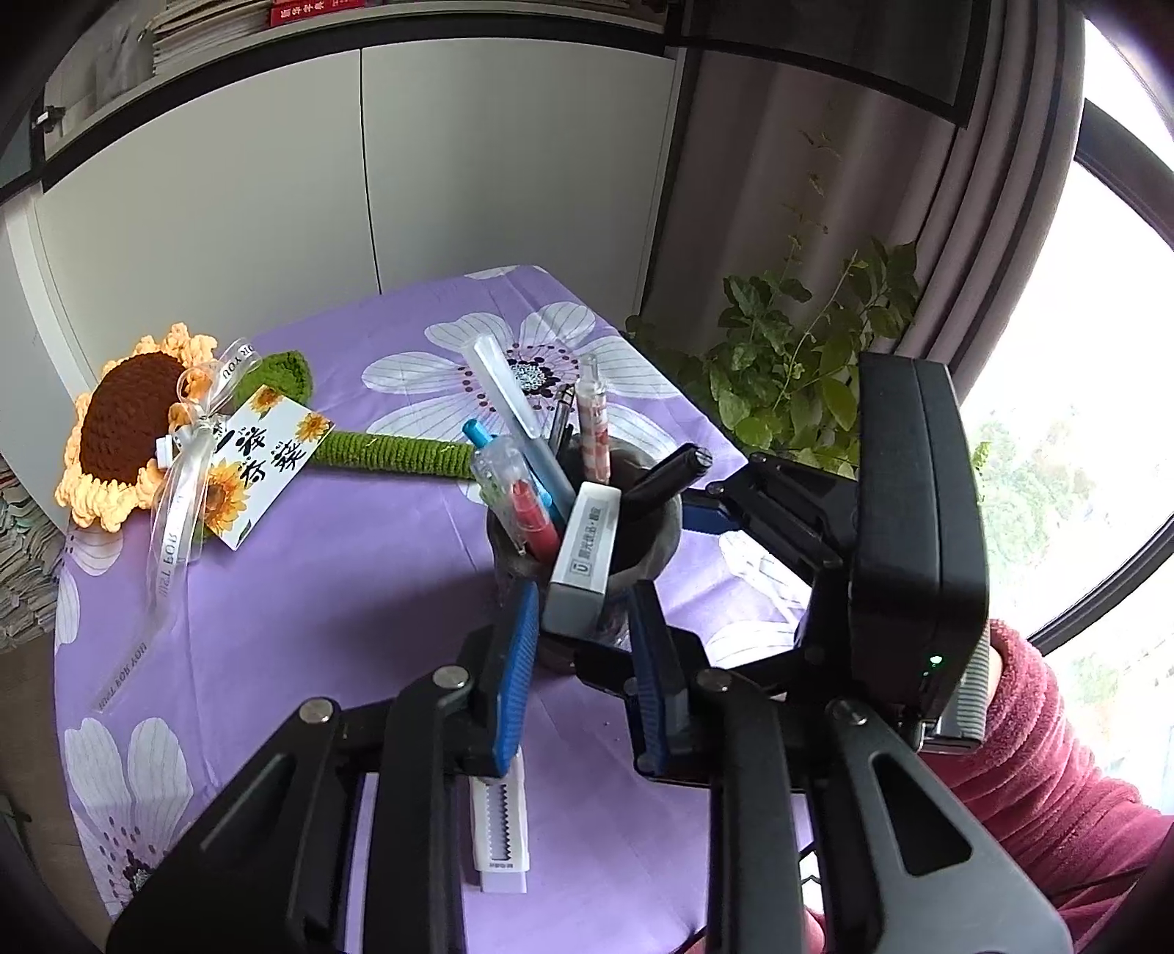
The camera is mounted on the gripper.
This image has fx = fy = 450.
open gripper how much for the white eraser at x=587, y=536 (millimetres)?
16 mm.
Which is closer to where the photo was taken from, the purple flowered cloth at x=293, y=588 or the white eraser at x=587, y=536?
The white eraser.
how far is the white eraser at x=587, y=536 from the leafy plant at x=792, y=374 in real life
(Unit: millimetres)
499 mm.
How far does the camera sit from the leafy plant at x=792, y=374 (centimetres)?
53.6 cm.
